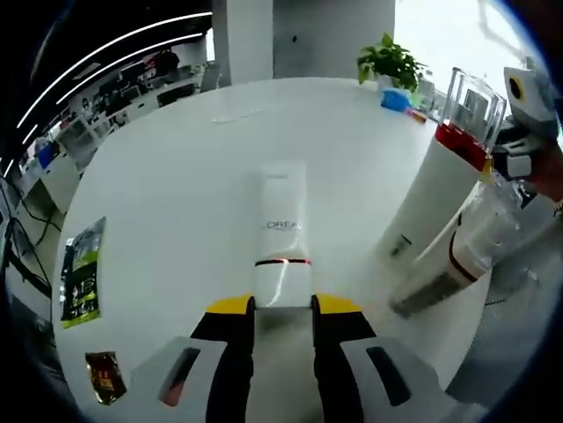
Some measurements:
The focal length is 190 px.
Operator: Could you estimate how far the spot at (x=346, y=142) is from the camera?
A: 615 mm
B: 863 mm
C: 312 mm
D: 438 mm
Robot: C: 312 mm
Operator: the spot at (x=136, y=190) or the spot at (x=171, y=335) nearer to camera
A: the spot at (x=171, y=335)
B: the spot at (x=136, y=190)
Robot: A: the spot at (x=171, y=335)
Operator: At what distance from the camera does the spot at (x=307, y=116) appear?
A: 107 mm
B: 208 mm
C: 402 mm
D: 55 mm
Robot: C: 402 mm
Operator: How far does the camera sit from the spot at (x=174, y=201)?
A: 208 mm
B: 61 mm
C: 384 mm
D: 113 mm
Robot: A: 208 mm
